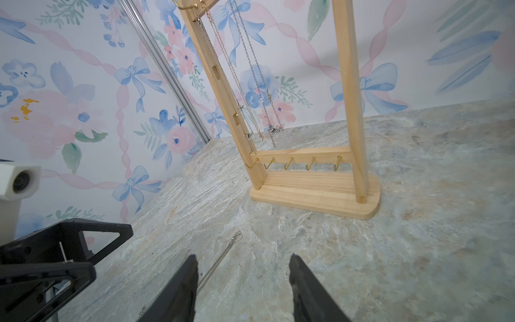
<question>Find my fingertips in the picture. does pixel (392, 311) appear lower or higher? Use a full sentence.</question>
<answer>In the picture, pixel (392, 311) appears lower than the fingertips.</answer>
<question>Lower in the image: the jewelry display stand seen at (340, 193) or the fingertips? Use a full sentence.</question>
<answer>In the image, the fingertips appear lower than the jewelry display stand seen at (340, 193).</answer>
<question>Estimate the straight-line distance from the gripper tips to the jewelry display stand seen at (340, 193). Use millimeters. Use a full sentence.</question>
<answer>The jewelry display stand sits 278 mm from the gripper's fingertips.</answer>
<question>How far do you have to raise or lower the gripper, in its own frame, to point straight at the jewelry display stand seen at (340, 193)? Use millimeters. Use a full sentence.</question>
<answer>For the arm to point straight at the jewelry display stand seen at (340, 193), its up/down shift in the gripper's frame is 102 mm down.</answer>
